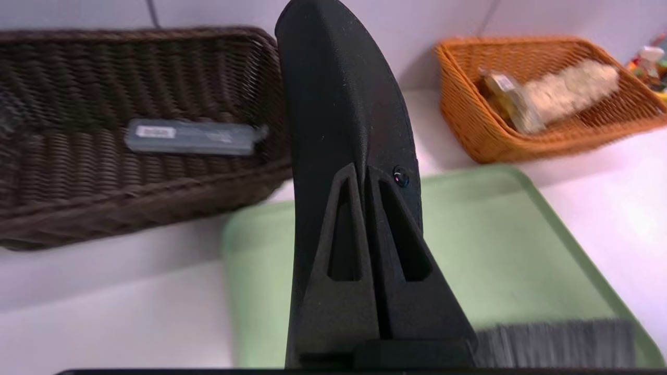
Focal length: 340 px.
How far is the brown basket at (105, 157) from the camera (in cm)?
32.1
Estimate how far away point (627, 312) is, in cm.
34.4
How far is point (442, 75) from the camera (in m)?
0.446
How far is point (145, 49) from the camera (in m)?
0.322
